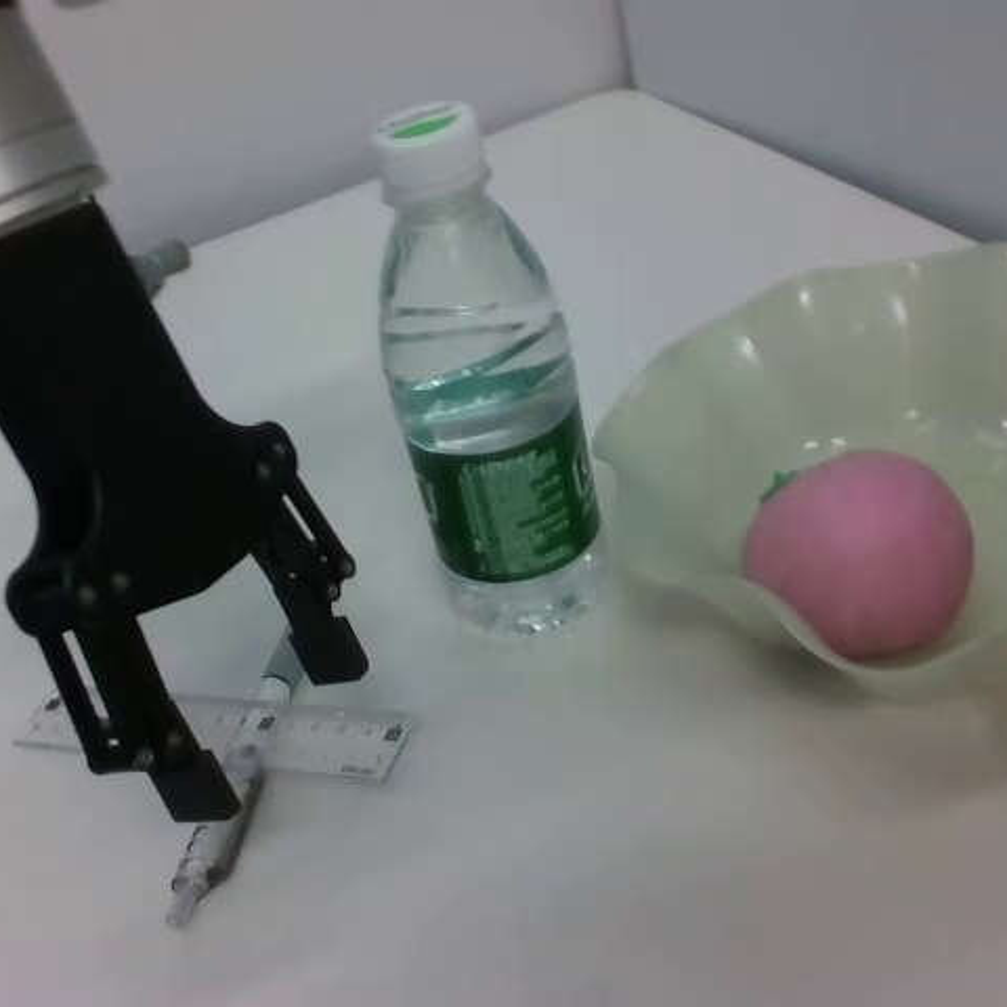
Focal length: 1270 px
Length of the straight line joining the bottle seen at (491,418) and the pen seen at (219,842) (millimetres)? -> Approximately 155 mm
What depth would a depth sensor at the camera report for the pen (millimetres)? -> Approximately 390 mm
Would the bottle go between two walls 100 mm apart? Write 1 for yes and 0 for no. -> 1
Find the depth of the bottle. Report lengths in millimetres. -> Approximately 391 mm
